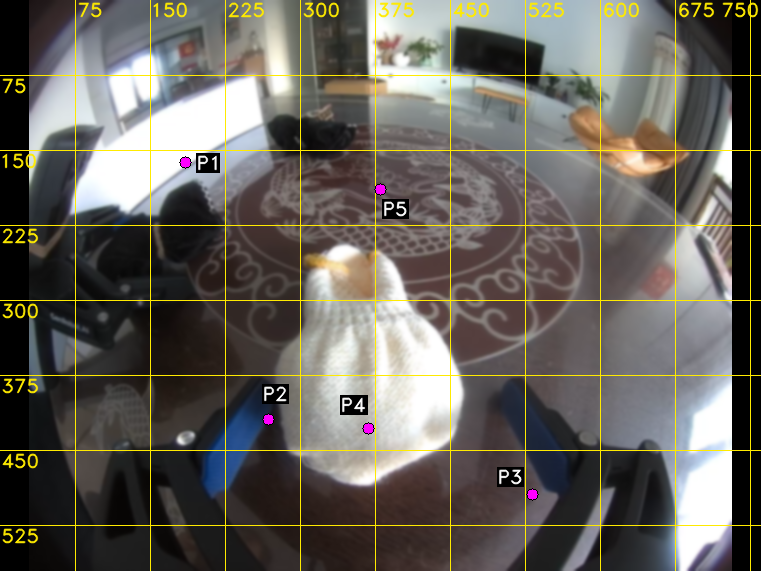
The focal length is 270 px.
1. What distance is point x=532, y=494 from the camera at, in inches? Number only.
3.3
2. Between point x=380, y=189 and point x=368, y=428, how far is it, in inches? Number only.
7.4
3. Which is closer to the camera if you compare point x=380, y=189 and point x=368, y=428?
point x=368, y=428
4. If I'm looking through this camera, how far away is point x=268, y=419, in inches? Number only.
4.1
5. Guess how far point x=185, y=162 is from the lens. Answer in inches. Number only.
10.9
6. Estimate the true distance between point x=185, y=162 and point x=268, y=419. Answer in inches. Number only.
15.5
